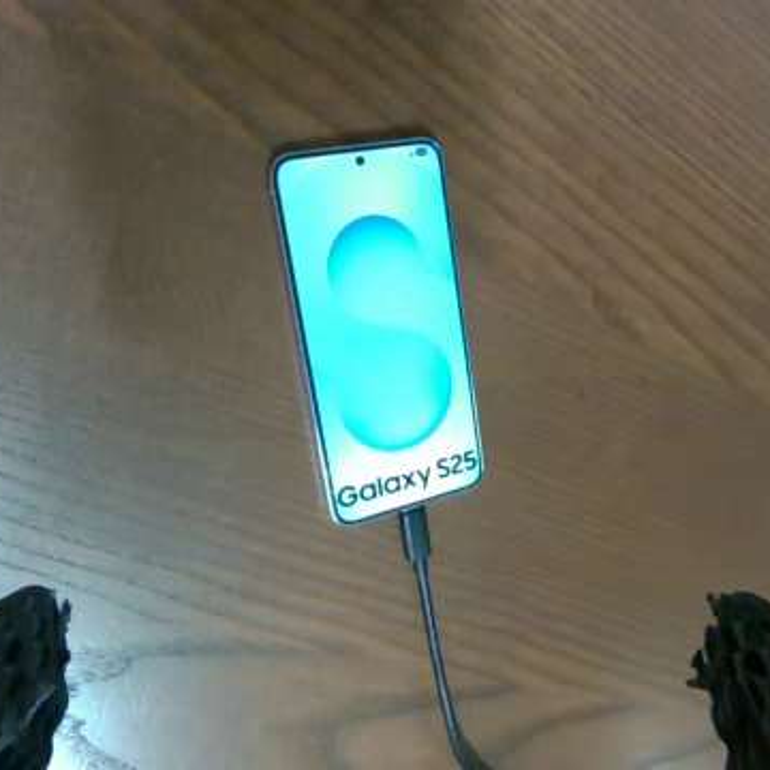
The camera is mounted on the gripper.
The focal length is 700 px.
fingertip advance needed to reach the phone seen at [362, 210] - 0.20 meters.
